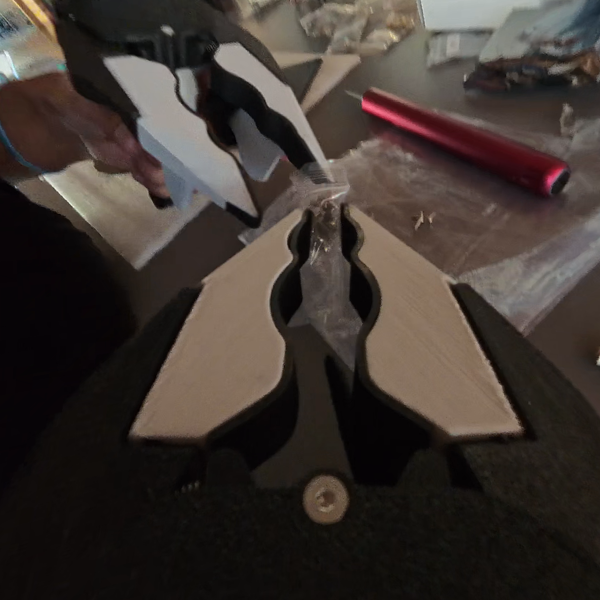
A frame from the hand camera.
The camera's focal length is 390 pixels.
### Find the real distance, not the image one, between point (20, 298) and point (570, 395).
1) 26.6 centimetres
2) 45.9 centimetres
1

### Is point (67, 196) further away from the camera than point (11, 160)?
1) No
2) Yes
2

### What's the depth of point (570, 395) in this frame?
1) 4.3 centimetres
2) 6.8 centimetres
2

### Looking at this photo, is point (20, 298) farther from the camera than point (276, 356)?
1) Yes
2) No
1

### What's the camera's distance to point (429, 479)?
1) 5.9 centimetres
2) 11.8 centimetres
1

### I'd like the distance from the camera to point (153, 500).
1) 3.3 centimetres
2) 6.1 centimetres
2

